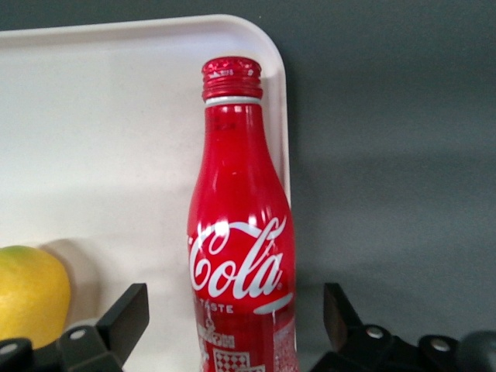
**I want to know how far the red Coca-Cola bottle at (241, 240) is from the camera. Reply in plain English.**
The z-distance from the camera to the red Coca-Cola bottle at (241, 240) is 0.129 meters.

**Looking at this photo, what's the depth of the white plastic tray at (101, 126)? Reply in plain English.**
The camera sees the white plastic tray at (101, 126) at a depth of 0.177 meters.

